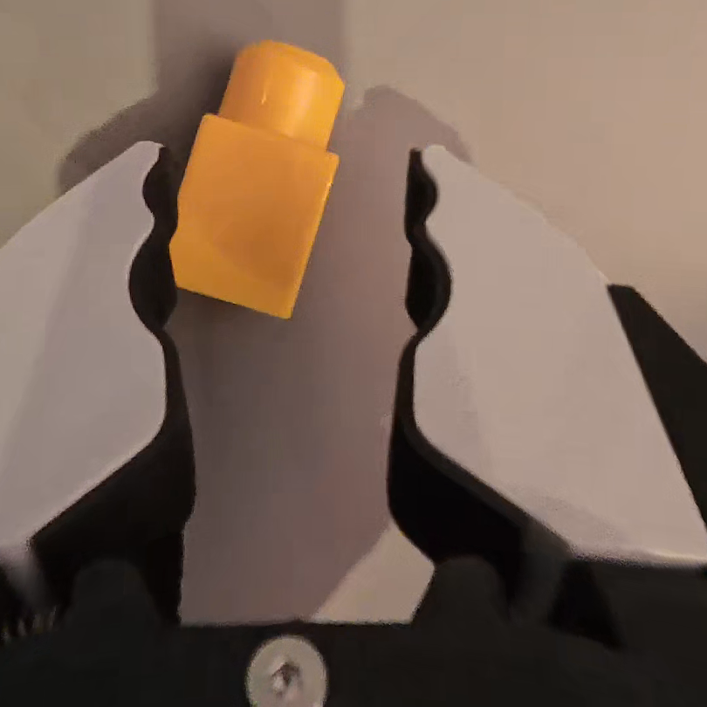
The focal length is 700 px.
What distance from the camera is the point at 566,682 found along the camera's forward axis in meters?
0.058

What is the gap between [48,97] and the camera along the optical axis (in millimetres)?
163

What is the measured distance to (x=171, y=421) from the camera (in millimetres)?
77

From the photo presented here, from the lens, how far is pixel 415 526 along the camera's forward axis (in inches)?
3.27

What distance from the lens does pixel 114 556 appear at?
7.6cm

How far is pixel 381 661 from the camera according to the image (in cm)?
5.8

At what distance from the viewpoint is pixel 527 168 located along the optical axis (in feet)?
0.612

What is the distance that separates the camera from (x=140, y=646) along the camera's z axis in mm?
58

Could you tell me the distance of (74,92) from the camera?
6.43 inches
